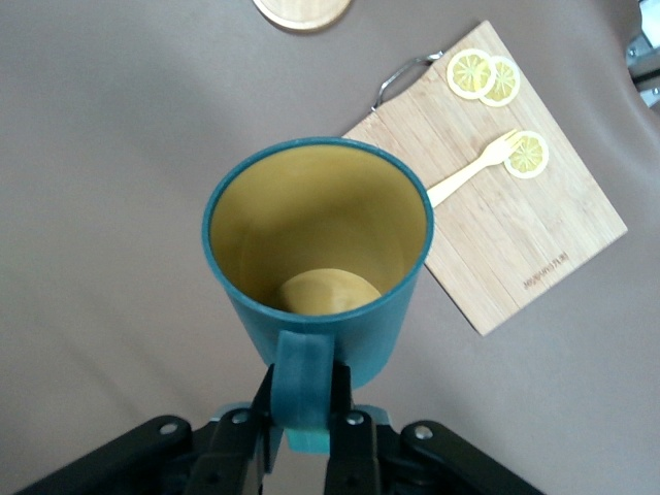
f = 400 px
Compute the depth of the cup @ 315,259 in camera coordinates. [inches]
Answer:
about 8.5 in
Find the distance between pixel 352,349 and pixel 34,61. [inches]
Answer:
about 23.3 in
Estimate the distance from the camera to pixel 489,460. [inches]
Answer:
about 3.9 in
Check which of pixel 210,390 and pixel 352,349 is farther from the camera.
Answer:
pixel 210,390
